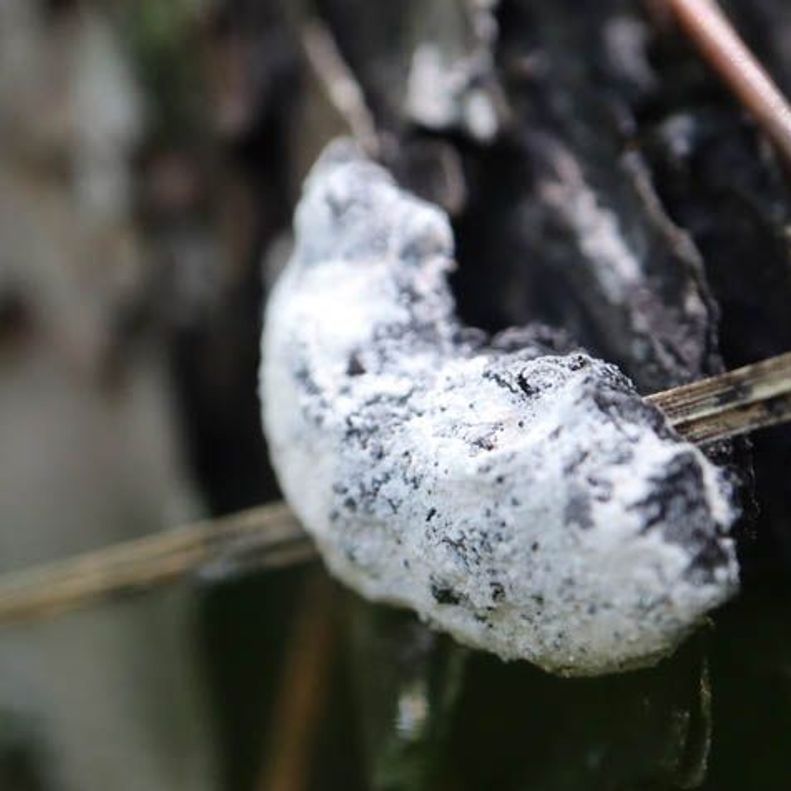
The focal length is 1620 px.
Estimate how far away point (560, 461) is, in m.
0.04
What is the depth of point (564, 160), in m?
0.06
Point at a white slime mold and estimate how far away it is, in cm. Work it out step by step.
Location: (474, 452)
Endpoints: (289, 263), (673, 647)
Span in pixels = √((673 - 289)² + (647 - 263)²) = 543 px
Physical span ≈ 1.5 cm
Distance = focal length · physical span / span in pixels = 1620 · 1.5 / 543 = 4.5 cm
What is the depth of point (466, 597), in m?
0.04
